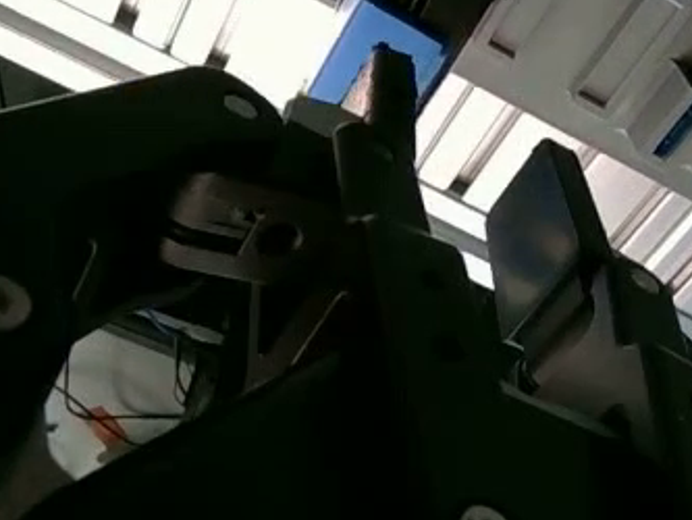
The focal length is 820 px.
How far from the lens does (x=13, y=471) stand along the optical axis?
7.1 centimetres

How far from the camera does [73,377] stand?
142.5 cm

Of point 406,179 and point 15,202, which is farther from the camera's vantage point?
point 406,179

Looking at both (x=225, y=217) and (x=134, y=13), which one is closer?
(x=225, y=217)

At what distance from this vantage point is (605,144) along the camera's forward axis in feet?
1.112

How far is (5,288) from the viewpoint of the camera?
73 millimetres

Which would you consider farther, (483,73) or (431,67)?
(483,73)

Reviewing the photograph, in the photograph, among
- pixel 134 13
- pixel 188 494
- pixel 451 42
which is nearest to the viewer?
pixel 188 494

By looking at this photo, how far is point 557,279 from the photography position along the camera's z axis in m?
0.124

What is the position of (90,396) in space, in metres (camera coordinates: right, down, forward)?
(-0.432, 0.229, 1.454)

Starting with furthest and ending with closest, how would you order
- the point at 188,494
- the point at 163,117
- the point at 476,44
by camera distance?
the point at 476,44 > the point at 163,117 > the point at 188,494

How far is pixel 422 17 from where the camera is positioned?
0.167 metres

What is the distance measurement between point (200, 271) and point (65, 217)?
0.086ft

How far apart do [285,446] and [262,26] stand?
0.923 ft

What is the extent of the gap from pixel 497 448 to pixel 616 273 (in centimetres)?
5.0

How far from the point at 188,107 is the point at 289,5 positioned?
0.234m

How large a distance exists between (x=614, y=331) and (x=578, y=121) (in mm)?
248

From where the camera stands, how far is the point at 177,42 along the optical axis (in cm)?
33.9

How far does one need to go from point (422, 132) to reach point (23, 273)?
0.289 m

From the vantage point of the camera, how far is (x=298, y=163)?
112 millimetres

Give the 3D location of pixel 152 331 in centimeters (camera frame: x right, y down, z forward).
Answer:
(-30.0, 11.0, 132.5)

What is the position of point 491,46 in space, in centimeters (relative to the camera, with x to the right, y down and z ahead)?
(5.6, -8.2, 30.8)

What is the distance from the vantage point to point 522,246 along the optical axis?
140 millimetres
